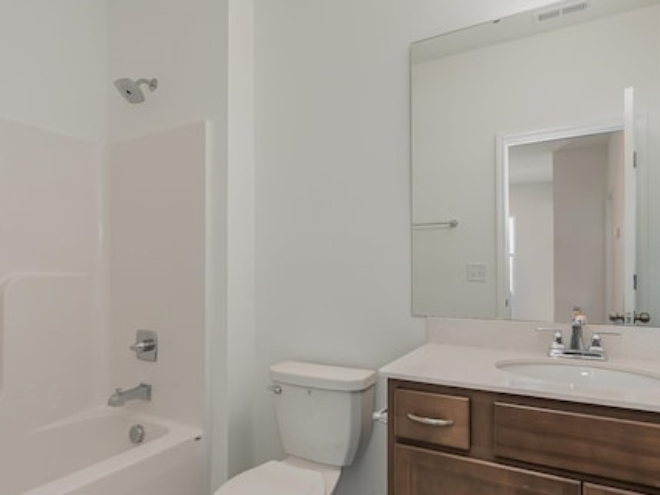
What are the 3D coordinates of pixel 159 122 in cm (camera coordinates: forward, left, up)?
(222, 87, 63)

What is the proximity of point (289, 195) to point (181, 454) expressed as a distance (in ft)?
4.01

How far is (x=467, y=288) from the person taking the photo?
1.69 m

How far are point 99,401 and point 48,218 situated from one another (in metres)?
0.98

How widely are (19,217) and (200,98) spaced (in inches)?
39.6

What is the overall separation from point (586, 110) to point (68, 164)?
2.27 metres

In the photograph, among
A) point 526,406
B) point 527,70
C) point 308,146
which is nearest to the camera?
point 526,406

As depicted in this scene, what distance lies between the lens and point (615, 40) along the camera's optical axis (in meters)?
1.51

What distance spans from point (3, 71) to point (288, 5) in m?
1.34

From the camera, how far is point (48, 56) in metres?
2.15

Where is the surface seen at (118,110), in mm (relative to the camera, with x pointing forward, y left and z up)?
(2392, 1174, 752)

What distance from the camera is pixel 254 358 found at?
6.86 ft

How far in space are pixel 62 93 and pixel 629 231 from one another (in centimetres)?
253

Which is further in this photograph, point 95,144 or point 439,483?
point 95,144

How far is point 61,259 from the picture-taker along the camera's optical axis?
6.94ft

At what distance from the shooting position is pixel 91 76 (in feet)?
7.76

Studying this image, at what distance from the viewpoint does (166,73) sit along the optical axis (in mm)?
2208

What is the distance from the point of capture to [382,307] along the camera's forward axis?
1816 millimetres

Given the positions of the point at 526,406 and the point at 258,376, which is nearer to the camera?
the point at 526,406

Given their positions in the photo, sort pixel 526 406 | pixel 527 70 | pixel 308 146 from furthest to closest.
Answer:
pixel 308 146
pixel 527 70
pixel 526 406

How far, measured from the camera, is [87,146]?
2.30 meters

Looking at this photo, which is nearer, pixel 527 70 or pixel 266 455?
pixel 527 70

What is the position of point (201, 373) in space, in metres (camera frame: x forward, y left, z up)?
(1.96, 0.59, -0.58)
